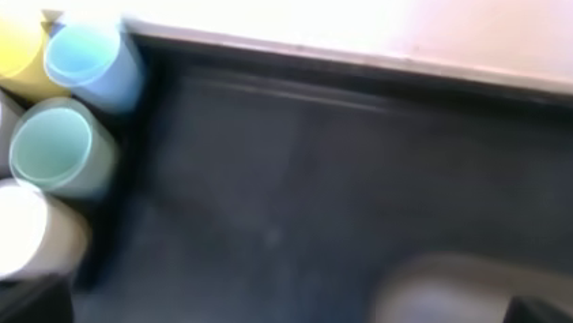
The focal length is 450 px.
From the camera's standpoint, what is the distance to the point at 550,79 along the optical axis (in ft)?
1.328

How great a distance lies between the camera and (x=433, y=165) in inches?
16.61

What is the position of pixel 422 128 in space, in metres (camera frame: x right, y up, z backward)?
(0.133, 0.032, -0.434)

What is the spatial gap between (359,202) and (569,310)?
194 millimetres

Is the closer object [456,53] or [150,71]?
[456,53]

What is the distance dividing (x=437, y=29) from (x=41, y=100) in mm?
389

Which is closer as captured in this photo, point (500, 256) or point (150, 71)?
point (500, 256)

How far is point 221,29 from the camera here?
1.479ft

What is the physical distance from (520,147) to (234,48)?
0.291 meters

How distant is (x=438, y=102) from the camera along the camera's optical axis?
1.438 ft

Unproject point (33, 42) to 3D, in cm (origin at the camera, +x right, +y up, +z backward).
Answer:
(-24.6, 11.5, -42.8)

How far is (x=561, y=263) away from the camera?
0.382 metres

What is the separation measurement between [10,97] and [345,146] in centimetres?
33.4

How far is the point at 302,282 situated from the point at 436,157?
0.172 m

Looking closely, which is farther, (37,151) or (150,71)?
(150,71)

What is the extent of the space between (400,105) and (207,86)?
0.669 feet

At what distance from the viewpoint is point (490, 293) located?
0.382m

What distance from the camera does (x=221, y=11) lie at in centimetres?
42.7

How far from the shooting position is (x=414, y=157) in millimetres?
427

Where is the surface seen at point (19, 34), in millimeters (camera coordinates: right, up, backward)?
(-263, 125, -434)

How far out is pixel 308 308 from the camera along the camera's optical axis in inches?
15.59
